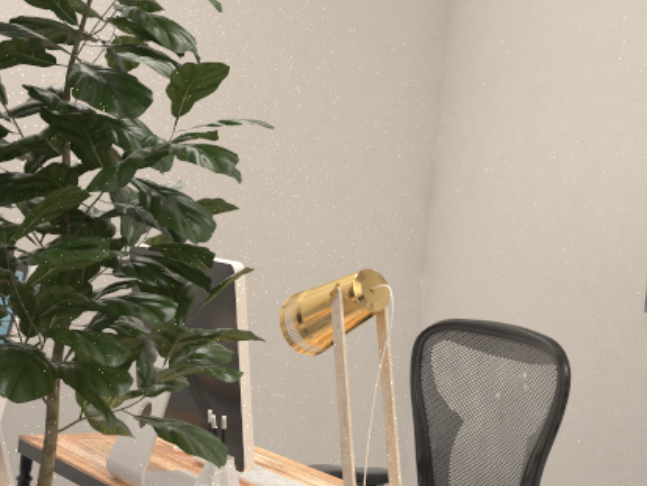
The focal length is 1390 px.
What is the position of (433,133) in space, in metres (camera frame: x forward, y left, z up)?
(4.65, -0.37, 0.37)

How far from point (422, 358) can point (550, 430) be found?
54cm

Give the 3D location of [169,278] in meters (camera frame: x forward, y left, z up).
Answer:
(1.68, 0.18, -0.04)

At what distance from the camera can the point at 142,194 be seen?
5.01 feet

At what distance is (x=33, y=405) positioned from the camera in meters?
3.99

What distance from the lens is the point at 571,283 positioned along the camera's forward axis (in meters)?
4.06

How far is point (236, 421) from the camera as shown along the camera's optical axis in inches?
111

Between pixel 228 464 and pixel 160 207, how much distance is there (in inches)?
48.2

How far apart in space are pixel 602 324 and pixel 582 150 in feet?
1.70

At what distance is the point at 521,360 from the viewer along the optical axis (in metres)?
3.39

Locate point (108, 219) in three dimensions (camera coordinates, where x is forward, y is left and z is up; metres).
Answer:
(1.63, 0.25, 0.03)

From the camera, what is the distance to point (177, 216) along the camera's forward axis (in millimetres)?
1518

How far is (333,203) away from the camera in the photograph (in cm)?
446

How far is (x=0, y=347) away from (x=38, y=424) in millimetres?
2582

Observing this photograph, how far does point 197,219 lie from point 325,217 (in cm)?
291

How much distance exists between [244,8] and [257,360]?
3.55 ft

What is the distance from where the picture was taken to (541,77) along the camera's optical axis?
13.8 ft

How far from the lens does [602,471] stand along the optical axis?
391 cm
